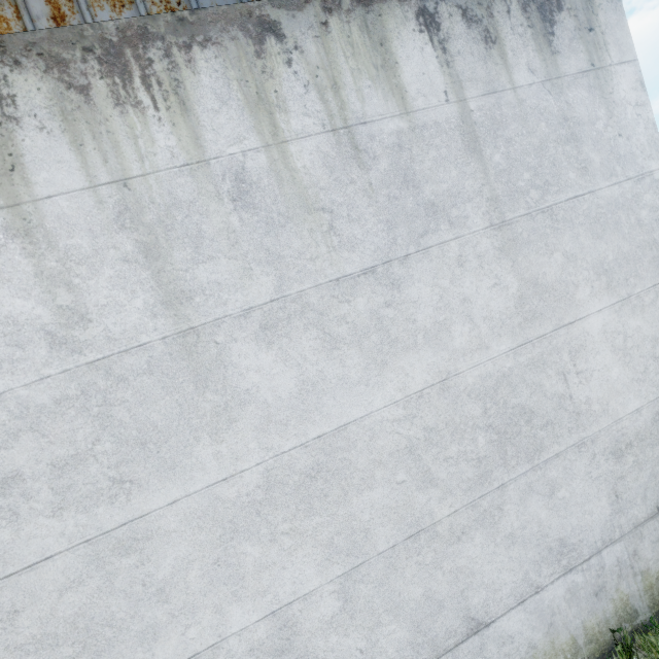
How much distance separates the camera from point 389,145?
133 inches

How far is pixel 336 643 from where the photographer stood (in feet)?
10.4

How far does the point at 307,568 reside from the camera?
3.12 m

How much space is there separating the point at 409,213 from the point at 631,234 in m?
3.00

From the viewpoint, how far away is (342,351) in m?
3.23

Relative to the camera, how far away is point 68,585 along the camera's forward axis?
8.79 feet

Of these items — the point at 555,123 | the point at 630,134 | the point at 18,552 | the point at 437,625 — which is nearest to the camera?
the point at 18,552

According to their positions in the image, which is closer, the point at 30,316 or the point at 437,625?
the point at 30,316

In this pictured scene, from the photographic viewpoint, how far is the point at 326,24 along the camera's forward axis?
10.6 ft

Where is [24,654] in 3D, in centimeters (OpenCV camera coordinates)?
(-241, 257, 261)

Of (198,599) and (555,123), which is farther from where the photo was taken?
(555,123)

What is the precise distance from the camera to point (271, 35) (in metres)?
3.12

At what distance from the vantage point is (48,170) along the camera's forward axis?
8.84 feet

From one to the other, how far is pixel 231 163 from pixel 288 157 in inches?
21.3

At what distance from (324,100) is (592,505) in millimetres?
5385

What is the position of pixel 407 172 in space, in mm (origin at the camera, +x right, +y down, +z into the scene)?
(806, -1628, 3416)

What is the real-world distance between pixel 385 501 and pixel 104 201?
3776mm

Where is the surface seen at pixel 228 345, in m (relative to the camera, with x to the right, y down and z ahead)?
(-0.92, 0.14, 2.99)

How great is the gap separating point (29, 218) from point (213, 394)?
2.05 metres

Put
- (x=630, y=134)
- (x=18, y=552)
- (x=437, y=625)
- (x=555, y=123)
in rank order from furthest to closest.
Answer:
(x=630, y=134), (x=555, y=123), (x=437, y=625), (x=18, y=552)

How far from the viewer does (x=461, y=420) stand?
11.5 feet

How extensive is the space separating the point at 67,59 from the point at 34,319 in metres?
2.18

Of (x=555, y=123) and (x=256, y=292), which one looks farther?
(x=555, y=123)
